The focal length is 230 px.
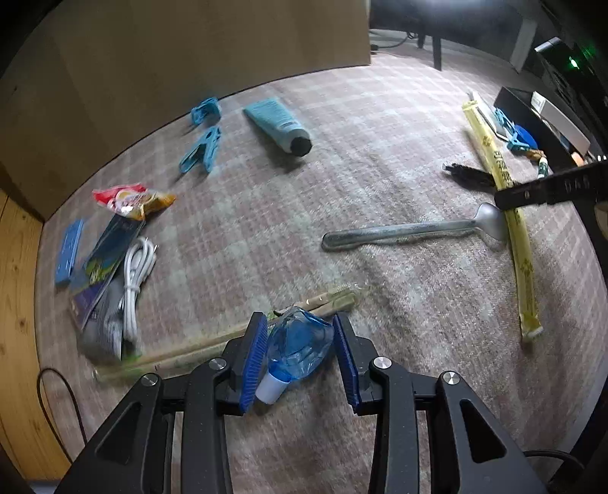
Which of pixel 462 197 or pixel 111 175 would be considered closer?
pixel 462 197

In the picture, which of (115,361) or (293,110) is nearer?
(115,361)

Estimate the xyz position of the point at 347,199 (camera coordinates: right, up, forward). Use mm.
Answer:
(34, 41, 168)

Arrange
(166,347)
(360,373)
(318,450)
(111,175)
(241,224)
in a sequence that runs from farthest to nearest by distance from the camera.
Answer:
1. (111,175)
2. (241,224)
3. (166,347)
4. (318,450)
5. (360,373)

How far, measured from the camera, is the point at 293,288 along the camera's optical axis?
146 millimetres

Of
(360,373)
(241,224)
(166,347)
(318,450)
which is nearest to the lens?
(360,373)

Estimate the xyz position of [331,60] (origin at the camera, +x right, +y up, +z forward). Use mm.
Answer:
(41, 267, 236)

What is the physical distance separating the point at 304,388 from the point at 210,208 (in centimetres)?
14.4

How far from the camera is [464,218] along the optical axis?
6.15 inches

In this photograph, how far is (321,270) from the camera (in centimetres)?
14.9

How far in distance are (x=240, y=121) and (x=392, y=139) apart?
0.511ft

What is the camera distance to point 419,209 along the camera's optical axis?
164 mm

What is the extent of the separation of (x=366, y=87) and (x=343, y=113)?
8.1 cm

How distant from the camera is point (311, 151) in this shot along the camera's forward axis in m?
0.19

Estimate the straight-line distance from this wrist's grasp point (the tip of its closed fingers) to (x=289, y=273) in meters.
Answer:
0.03

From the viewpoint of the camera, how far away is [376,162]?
7.17 inches

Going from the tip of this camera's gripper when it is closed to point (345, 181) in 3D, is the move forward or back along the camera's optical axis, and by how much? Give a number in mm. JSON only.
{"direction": "forward", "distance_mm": 45}

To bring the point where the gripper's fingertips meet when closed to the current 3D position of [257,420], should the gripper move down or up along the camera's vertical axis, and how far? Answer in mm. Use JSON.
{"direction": "down", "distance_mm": 62}

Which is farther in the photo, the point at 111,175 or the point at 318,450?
the point at 111,175

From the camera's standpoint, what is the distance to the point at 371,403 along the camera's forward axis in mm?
64

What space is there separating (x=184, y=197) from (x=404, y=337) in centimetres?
19.8

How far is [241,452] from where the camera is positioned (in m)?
0.10

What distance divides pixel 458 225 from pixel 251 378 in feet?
0.56

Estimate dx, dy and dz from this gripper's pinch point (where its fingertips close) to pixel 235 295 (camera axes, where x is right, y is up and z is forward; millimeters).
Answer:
(-43, 9, 16)

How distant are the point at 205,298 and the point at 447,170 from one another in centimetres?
22.9

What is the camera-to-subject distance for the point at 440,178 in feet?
0.57

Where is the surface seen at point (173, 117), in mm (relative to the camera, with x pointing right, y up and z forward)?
(-157, 170, 219)
